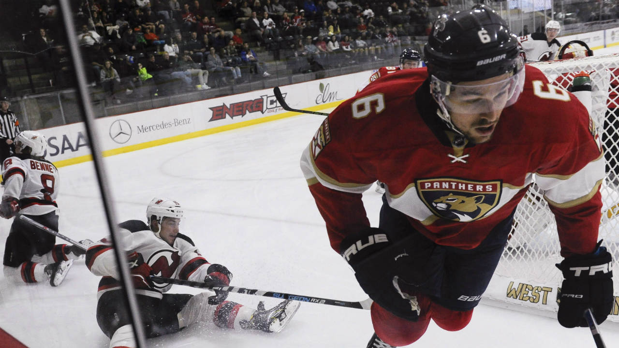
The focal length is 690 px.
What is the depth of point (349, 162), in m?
2.041
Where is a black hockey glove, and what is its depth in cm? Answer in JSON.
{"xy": [378, 270], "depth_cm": 212.2}
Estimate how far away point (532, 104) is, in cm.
190.8
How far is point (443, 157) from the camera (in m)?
1.980
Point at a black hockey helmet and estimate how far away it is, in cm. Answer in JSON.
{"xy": [471, 46], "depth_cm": 181.1}
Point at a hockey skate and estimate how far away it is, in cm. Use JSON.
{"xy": [272, 317], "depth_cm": 301.0}
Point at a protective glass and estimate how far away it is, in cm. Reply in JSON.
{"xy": [478, 94], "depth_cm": 183.8}
